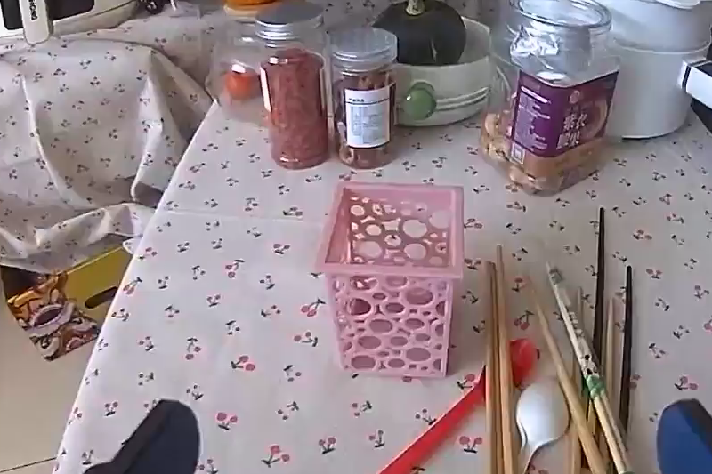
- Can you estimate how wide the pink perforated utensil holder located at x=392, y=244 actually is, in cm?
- About 6.7 cm.
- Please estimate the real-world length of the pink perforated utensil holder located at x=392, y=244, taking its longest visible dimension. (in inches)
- Approximately 4.6 in.
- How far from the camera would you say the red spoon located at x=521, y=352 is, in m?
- Depth: 0.347 m.
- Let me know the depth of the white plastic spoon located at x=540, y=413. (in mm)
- Roughly 308 mm.
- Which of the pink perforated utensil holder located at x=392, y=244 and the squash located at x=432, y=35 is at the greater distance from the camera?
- It would be the squash.
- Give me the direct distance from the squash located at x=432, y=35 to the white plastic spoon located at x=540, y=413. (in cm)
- Looks like 37.2 cm.
